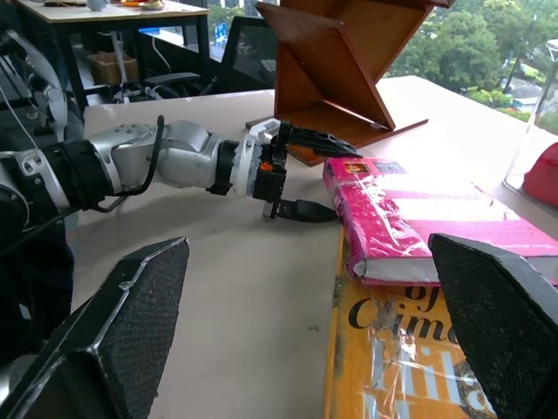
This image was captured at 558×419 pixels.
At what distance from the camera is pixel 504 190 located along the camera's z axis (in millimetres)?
434

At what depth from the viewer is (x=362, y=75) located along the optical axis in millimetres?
439

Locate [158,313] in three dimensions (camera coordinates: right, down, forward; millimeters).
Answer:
(-26, 24, 77)

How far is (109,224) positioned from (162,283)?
30.6 cm

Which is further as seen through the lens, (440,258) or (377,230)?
(377,230)

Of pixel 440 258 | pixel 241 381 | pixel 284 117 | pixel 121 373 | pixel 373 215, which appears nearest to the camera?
pixel 121 373

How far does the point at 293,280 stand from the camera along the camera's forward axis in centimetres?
29.8

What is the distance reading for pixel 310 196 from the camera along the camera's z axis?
0.41 metres

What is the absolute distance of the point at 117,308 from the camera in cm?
6.2

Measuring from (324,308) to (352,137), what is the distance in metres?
0.32

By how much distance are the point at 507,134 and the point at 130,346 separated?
692 millimetres

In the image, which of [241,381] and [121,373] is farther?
[241,381]

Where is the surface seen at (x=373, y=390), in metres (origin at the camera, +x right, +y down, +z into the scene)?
(0.061, 0.113, 0.210)

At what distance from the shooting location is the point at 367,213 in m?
0.30

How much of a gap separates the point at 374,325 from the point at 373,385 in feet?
0.15

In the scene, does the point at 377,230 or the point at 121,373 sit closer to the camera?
the point at 121,373

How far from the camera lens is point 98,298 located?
2.54 inches

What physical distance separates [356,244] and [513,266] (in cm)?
19.7

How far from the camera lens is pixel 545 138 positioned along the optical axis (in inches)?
15.48

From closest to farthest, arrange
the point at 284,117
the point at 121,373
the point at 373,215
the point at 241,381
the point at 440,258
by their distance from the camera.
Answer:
the point at 121,373 → the point at 440,258 → the point at 241,381 → the point at 373,215 → the point at 284,117

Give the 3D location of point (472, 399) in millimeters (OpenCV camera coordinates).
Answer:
(120, 117, 206)

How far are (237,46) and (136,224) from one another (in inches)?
36.47

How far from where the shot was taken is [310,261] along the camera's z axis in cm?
31.9
